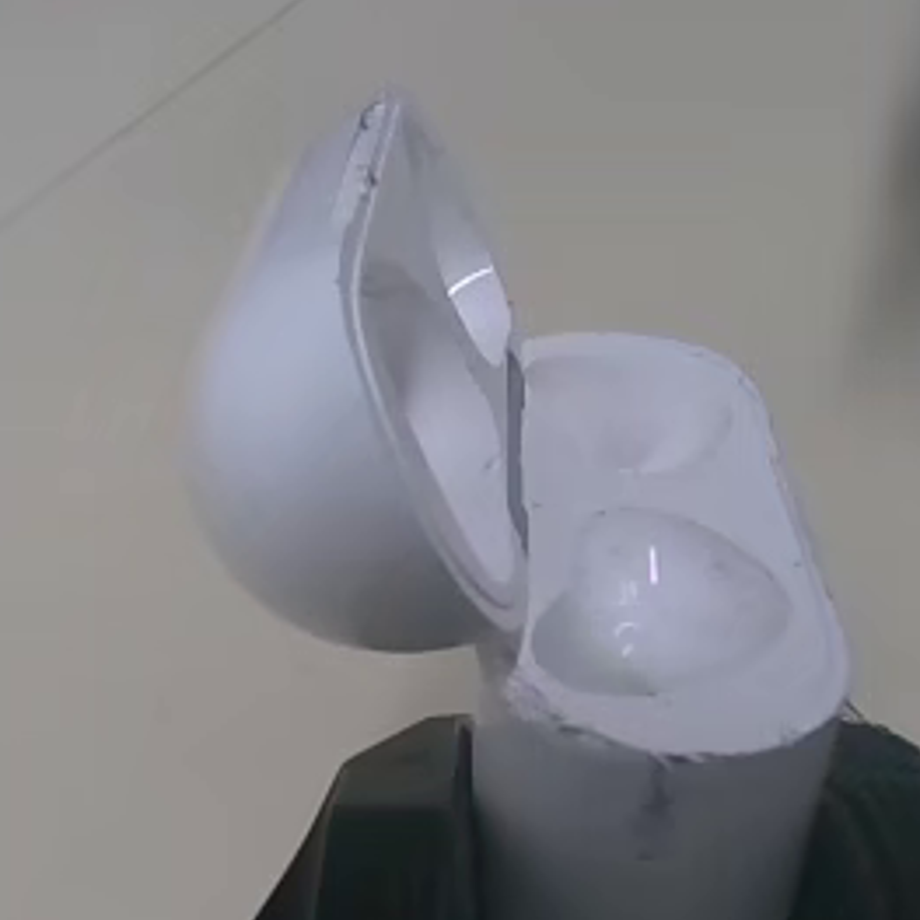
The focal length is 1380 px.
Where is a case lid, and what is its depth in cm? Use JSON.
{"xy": [355, 428], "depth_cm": 7.1}
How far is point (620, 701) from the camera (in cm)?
7.2
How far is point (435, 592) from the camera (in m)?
0.076
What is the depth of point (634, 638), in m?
0.075
